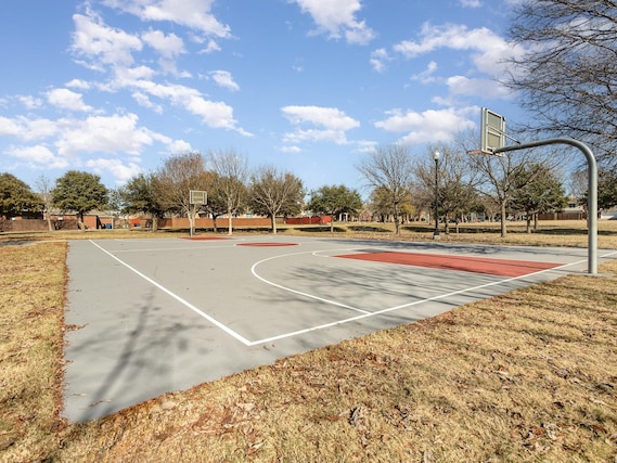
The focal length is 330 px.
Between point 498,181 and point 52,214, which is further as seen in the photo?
point 52,214

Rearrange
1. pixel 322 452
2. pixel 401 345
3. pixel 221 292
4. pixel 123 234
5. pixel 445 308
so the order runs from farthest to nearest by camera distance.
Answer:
1. pixel 123 234
2. pixel 221 292
3. pixel 445 308
4. pixel 401 345
5. pixel 322 452

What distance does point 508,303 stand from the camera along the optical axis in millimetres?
6365

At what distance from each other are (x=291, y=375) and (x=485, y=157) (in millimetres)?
30308

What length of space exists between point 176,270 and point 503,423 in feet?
33.4

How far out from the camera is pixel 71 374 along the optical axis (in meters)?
3.54

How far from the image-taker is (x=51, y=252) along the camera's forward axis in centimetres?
1703

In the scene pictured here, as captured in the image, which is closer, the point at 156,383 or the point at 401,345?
the point at 156,383

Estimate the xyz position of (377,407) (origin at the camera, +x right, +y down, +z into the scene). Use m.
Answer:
(0.59, 1.51, 2.86)

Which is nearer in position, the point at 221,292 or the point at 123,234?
the point at 221,292

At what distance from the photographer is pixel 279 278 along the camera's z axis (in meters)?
9.30

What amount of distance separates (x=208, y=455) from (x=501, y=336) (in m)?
3.98

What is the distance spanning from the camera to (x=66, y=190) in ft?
156

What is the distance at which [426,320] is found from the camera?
5.34 metres

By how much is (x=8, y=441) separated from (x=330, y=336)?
11.1 ft

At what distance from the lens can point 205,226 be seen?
5751 centimetres

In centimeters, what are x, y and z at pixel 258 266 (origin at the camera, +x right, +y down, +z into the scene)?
(-178, 124, 1177)

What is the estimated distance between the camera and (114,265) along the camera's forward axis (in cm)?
1232

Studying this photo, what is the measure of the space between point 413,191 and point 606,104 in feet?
97.7

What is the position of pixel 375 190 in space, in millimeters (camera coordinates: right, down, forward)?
(7522, -4627, 37461)

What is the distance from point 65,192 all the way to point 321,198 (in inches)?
1465

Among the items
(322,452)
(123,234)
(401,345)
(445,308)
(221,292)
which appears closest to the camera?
(322,452)

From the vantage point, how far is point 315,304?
21.0ft
